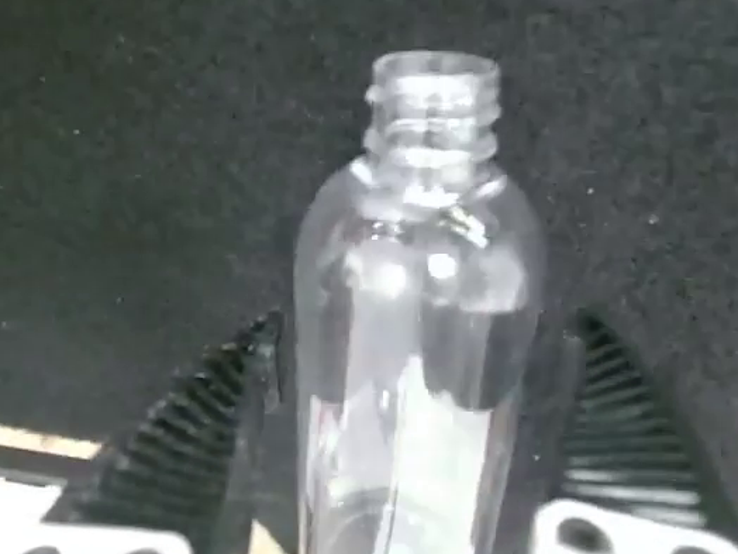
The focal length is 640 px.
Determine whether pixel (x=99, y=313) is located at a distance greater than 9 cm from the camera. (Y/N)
Y

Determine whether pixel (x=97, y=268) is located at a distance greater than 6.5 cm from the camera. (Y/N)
Y

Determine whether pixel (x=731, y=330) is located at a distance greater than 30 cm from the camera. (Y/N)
N

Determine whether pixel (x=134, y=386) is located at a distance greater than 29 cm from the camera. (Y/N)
N

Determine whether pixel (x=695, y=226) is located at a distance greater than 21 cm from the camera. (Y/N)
N

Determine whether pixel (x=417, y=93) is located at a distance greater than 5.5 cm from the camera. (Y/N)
Y

